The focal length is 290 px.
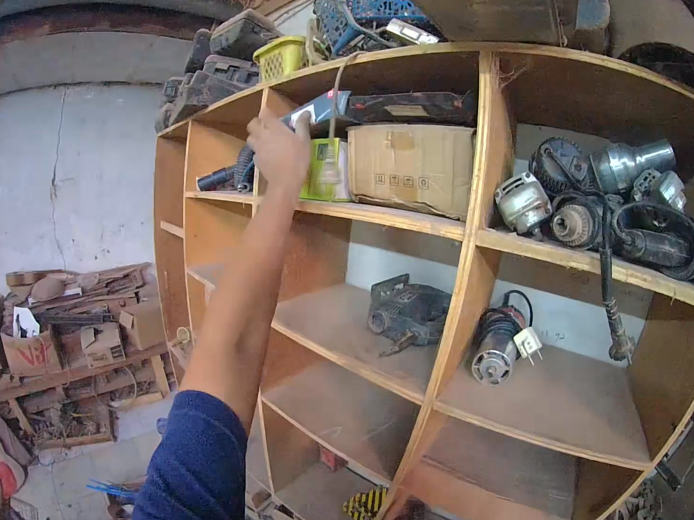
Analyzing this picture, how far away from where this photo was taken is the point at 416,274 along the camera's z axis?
0.674 metres

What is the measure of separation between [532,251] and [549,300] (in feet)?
1.171

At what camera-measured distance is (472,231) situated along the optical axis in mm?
298

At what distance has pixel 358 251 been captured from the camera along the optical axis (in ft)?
2.504

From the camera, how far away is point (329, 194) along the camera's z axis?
51.4 cm

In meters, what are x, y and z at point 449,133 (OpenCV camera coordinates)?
(0.142, -0.176, 0.358)

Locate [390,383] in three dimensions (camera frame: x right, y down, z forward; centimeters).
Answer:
(6.5, 18.2, 40.1)

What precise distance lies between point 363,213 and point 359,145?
148 mm

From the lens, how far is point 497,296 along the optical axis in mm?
554

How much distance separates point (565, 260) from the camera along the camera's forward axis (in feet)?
0.772

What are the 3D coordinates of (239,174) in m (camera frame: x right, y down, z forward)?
(-0.269, -0.217, 0.677)

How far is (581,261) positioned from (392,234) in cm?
50.0

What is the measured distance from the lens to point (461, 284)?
12.41 inches

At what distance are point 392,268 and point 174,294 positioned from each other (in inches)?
37.15

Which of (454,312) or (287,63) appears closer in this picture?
(454,312)

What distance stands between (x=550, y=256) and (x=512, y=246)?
4.4 cm

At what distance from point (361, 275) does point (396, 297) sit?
23.0cm

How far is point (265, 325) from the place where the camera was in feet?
0.951

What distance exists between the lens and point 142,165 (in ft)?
6.212
